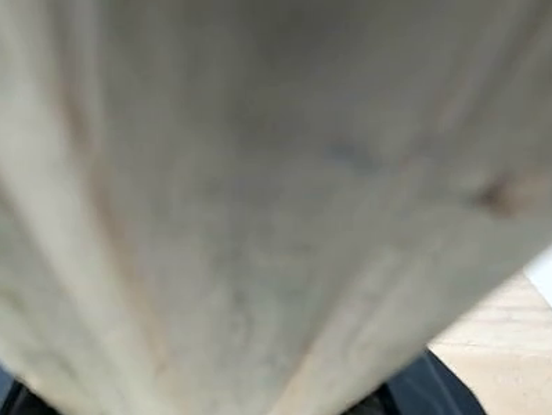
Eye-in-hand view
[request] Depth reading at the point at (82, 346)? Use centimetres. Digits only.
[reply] 5.2
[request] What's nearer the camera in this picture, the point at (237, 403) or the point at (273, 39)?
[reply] point at (273, 39)
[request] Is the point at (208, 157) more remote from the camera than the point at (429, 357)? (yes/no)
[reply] No.
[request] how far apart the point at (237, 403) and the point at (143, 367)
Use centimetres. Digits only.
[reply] 1.6
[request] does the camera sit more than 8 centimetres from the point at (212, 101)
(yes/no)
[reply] No.
